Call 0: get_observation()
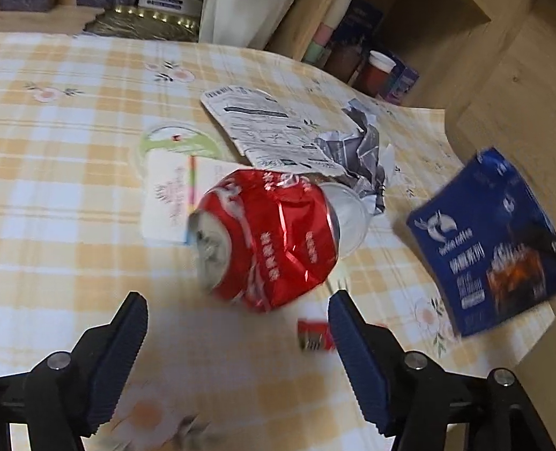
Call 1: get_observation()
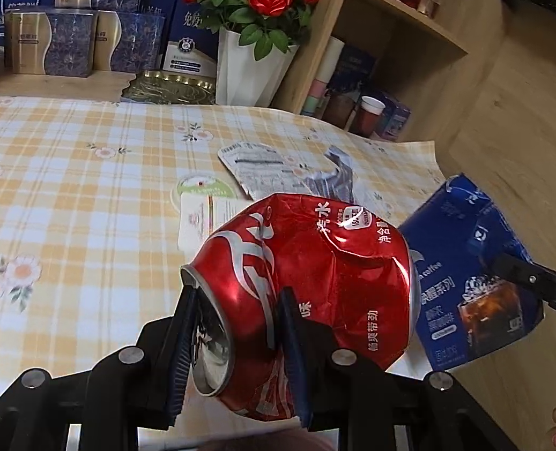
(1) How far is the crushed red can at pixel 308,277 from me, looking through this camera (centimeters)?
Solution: 12.4
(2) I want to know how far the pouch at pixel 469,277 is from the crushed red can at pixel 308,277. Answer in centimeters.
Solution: 19.6
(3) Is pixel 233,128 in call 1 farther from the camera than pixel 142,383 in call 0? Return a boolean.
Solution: True
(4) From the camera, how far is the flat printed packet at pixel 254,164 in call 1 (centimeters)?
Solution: 47.7
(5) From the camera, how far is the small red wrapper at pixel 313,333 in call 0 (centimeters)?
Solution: 23.0
